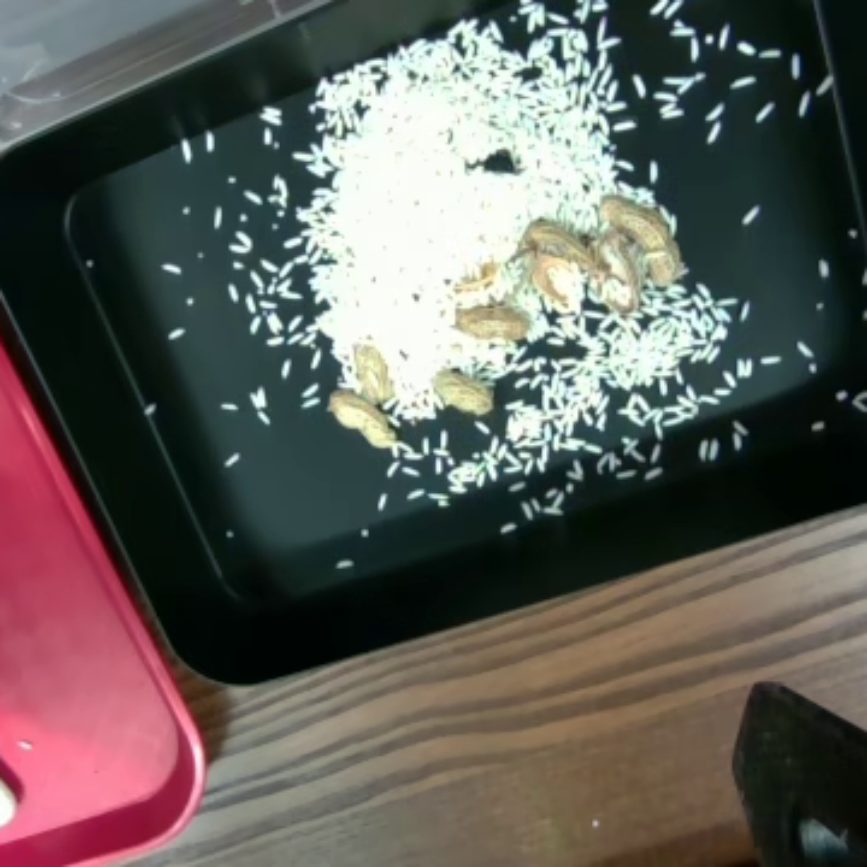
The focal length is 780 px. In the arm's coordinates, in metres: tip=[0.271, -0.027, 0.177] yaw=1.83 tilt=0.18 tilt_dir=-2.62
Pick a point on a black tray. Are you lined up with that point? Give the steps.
Black tray: at (232, 540)
Where the gripper would land: (389, 400)
Offset right in the image ≈ -0.058 m
Offset up in the image ≈ -0.056 m
Image right, in the arm's axes = (cos(yaw), sin(yaw)) = (cos(1.83), sin(1.83)) = (-0.256, 0.967)
Image up, in the arm's axes = (-sin(yaw), cos(yaw)) = (-0.967, -0.256)
Move = offset right · image right + offset up · image up = -0.058 · (-0.256, 0.967) + (-0.056) · (-0.967, -0.256) = (0.069, -0.042) m
New position = tip + move = (0.271, -0.027) + (0.069, -0.042) = (0.340, -0.069) m
Length of the move = √(0.069² + (-0.042)²) = 0.081 m
Lined up (within 0.02 m)? 0.081 ≥ 0.02, so no
